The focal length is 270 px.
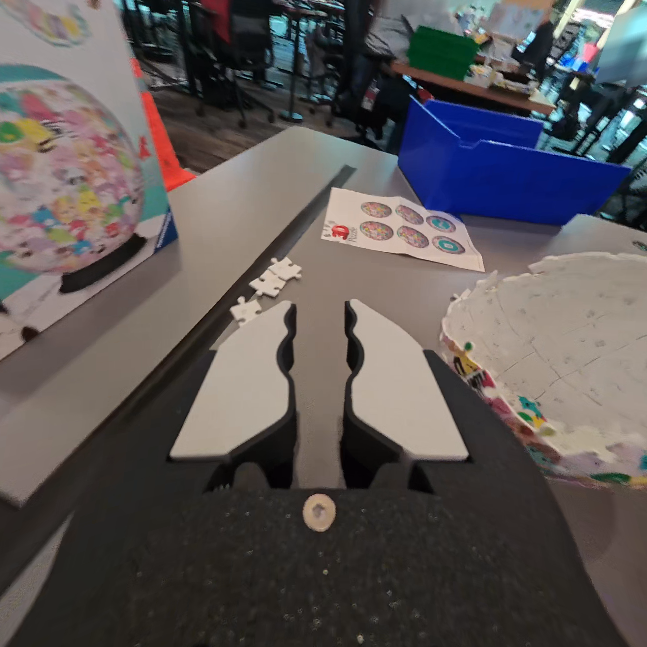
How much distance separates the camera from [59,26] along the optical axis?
14.6 centimetres

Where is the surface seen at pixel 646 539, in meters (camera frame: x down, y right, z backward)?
(0.138, 0.206, -0.174)

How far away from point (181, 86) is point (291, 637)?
3940 millimetres

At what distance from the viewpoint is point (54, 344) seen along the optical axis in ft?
0.63

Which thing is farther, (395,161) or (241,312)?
(395,161)

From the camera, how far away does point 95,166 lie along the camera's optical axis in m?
0.19

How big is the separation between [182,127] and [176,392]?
2.87 m

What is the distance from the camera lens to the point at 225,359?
90mm

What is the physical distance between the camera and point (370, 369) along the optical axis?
0.09 m

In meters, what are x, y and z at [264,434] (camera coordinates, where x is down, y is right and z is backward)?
(0.027, -0.015, -0.066)

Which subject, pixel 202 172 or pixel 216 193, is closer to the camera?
pixel 216 193

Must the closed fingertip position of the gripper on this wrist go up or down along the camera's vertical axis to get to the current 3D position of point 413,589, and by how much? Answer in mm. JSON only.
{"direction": "down", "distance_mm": 49}

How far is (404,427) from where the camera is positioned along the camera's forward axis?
0.223 ft

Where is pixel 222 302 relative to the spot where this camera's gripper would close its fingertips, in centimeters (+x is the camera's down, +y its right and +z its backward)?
(-0.9, -8.9, -10.0)

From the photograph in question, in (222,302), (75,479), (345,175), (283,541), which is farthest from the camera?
(345,175)

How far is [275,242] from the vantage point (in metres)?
0.31

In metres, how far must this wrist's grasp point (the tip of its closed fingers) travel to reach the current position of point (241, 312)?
0.12

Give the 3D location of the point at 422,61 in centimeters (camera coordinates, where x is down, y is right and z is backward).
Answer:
(-119.1, 45.2, -123.6)

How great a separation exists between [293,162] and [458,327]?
41.1 cm

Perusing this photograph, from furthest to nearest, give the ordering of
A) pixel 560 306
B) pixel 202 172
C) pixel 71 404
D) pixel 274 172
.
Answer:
pixel 202 172
pixel 274 172
pixel 560 306
pixel 71 404

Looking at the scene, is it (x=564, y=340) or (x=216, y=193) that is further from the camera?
(x=216, y=193)

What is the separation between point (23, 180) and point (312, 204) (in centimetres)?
28.9

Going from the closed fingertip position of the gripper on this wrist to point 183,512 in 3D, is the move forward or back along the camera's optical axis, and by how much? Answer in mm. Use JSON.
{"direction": "back", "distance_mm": 94}

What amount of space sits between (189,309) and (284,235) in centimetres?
14.8

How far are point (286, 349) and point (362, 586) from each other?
68 millimetres

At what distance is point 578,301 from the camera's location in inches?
7.33

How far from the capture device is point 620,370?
17.6 centimetres
